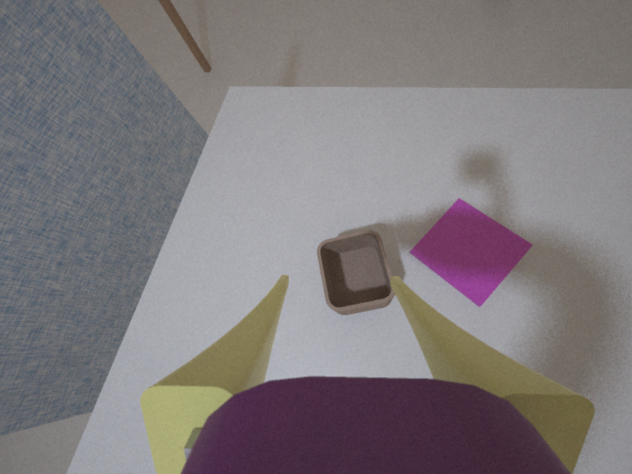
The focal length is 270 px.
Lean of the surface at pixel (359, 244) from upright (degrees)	1 deg
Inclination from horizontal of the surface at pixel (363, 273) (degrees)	0 deg
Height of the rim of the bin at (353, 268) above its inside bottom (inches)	2 in
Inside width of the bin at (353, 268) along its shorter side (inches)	3 in
